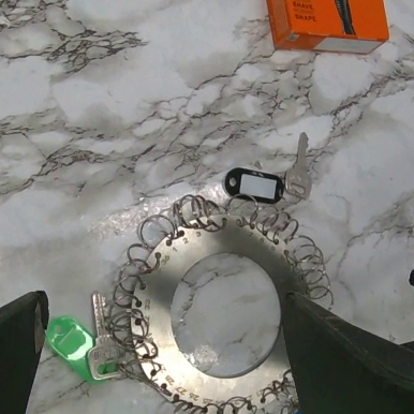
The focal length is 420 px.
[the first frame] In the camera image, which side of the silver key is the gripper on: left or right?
left
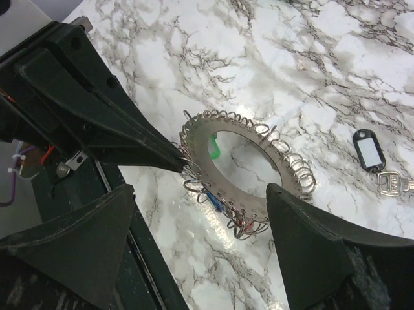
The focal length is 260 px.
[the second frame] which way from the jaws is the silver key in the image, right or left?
right
